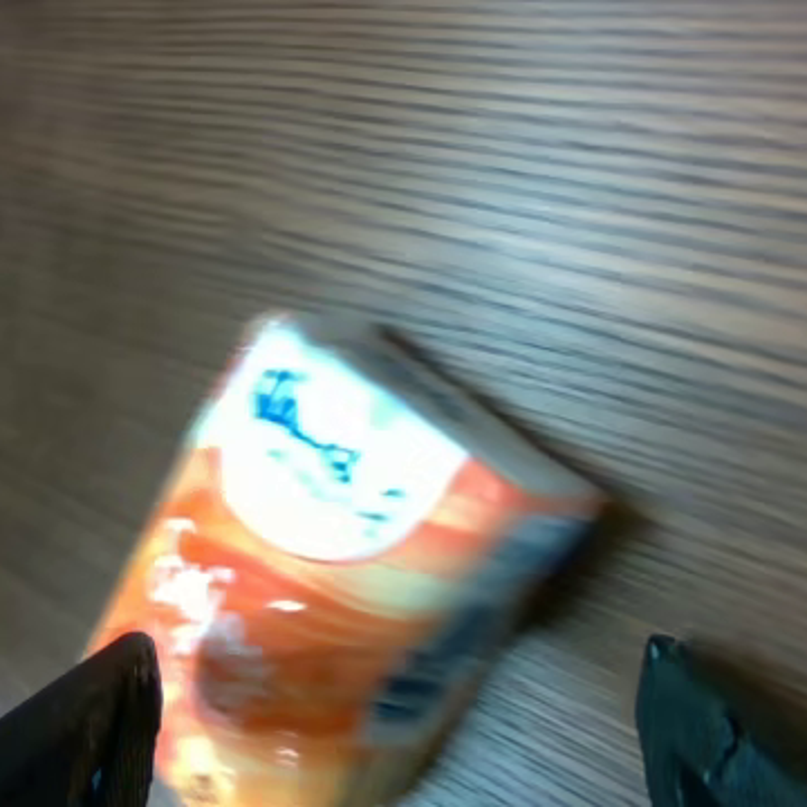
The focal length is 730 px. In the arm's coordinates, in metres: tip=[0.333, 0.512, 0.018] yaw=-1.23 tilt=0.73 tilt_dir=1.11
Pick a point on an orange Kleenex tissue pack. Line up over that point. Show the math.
Orange Kleenex tissue pack: at (364, 525)
Where the gripper would land: (397, 669)
Error right in the picture ≈ -0.001 m
Error up in the picture ≈ 0.019 m
Picture right, in the arm's axes = (cos(yaw), sin(yaw)) = (cos(-1.23), sin(-1.23)) = (0.334, -0.942)
Picture up, in the arm's axes = (-sin(yaw), cos(yaw)) = (0.942, 0.334)
Move = error right × picture right + error up × picture up = -0.001 × (0.334, -0.942) + 0.019 × (0.942, 0.334) = (0.018, 0.007) m
New position = tip + move = (0.333, 0.512) + (0.018, 0.007) = (0.351, 0.519) m
Length of the move = √(0.018² + 0.007²) = 0.019 m
Lined up already (within 0.02 m)? 0.019 < 0.02, so yes
